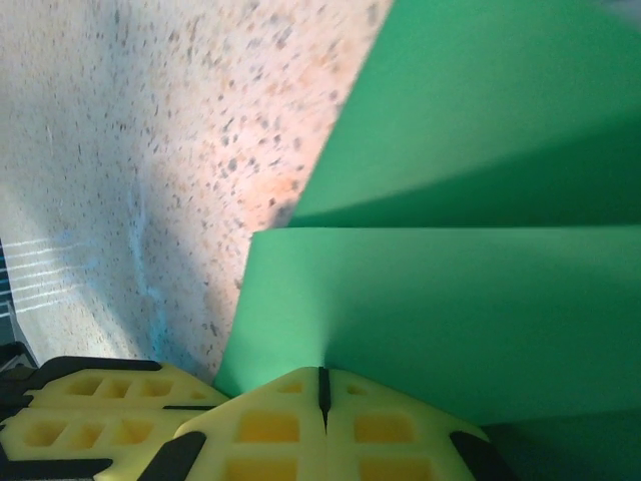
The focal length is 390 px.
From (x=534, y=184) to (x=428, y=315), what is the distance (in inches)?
1.09

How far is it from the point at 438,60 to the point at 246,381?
0.330 ft

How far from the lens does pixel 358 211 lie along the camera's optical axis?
77 mm

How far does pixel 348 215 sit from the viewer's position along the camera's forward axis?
79 millimetres

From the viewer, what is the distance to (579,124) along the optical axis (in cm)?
5.0

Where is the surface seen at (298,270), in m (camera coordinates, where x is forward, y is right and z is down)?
(0.090, -0.005, 0.006)

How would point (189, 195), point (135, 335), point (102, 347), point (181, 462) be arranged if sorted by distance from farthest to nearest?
point (102, 347), point (135, 335), point (189, 195), point (181, 462)

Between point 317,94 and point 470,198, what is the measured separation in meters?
0.039

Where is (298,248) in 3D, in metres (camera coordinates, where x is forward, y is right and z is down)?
(0.088, -0.005, 0.001)

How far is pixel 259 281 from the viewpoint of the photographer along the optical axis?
10.3 cm

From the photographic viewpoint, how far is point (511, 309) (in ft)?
0.195

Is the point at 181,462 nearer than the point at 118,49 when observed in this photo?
Yes

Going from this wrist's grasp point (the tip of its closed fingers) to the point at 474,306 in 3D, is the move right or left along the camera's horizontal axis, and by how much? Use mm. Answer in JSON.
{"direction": "right", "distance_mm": 23}

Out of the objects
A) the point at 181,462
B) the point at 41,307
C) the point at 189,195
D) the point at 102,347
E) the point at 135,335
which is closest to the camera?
the point at 181,462

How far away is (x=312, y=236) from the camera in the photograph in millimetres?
84

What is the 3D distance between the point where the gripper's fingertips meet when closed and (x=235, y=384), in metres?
0.045

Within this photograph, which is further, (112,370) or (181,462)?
(112,370)

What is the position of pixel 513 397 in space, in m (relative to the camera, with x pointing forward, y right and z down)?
(0.062, 0.030, 0.024)

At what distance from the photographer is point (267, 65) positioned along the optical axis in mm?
90

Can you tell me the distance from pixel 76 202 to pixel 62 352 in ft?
0.648

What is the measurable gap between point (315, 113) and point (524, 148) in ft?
0.141

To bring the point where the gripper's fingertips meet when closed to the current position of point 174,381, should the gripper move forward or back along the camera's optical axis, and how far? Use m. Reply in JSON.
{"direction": "forward", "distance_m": 0.041}

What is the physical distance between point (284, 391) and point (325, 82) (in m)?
0.062

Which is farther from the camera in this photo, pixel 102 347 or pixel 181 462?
pixel 102 347

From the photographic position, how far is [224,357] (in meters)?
0.127

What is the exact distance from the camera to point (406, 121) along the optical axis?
68 millimetres

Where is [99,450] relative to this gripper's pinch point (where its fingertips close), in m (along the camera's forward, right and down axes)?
(0.011, -0.061, 0.020)
